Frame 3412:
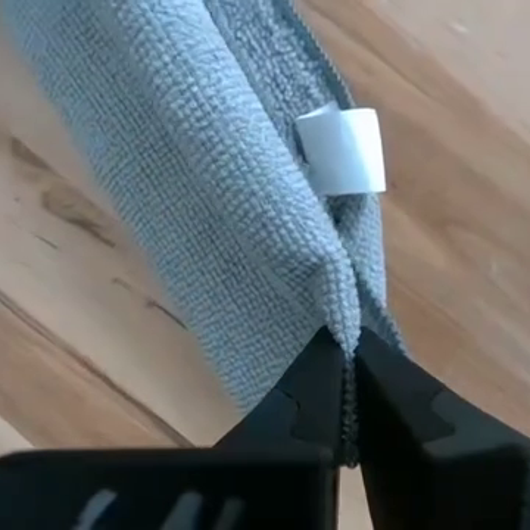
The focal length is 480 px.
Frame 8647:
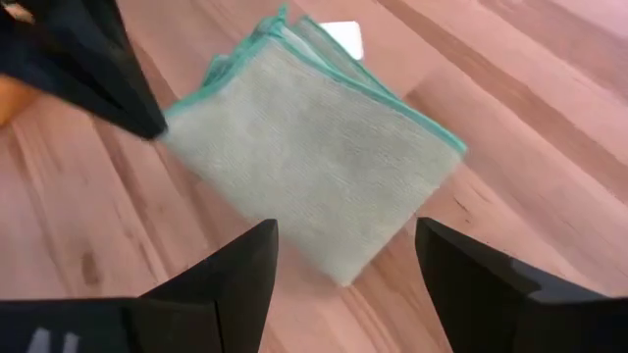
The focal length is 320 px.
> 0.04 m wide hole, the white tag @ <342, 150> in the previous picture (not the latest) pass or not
Yes
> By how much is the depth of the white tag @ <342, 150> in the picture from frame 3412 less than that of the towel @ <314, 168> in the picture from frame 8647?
0.103 m
